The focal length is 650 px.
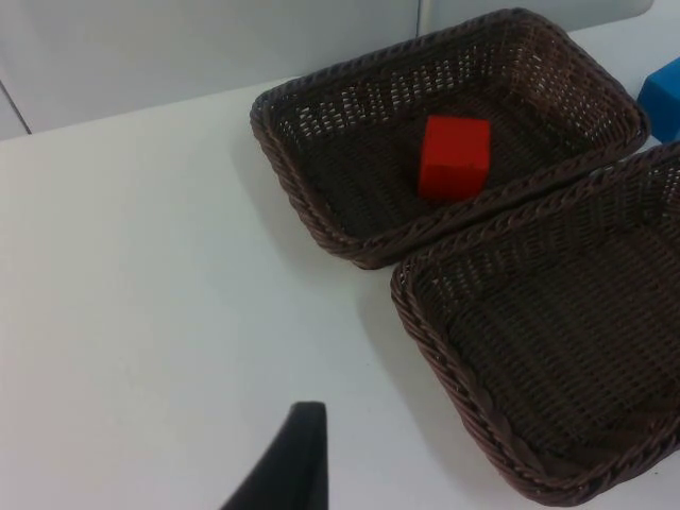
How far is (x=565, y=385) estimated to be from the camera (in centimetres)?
45.8

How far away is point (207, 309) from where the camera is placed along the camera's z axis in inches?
20.44

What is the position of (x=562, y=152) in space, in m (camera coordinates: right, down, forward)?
(0.192, -0.101, 0.579)

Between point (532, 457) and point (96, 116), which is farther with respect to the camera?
point (96, 116)

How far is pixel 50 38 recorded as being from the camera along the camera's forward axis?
560mm

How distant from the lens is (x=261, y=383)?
482mm

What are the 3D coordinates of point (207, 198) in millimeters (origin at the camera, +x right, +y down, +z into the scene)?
(-122, -62, 584)

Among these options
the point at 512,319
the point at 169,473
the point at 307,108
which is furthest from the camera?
the point at 307,108

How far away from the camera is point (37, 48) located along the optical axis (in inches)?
22.21

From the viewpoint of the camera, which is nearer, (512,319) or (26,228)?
(512,319)

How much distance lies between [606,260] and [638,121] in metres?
0.11

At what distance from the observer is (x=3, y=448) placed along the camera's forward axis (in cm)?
46.1

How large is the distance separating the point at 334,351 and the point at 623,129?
0.966 feet

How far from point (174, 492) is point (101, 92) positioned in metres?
0.38

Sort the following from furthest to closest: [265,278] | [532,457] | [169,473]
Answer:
[265,278] → [169,473] → [532,457]

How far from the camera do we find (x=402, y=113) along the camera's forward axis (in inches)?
23.98

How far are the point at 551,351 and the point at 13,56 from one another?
0.50 metres

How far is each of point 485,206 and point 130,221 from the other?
305mm

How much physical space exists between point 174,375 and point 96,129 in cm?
28.5

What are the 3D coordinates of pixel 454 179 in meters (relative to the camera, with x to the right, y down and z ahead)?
(0.087, -0.070, 0.520)

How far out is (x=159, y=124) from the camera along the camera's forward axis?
63.7 cm

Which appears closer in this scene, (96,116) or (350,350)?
(350,350)

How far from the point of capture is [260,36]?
620 millimetres
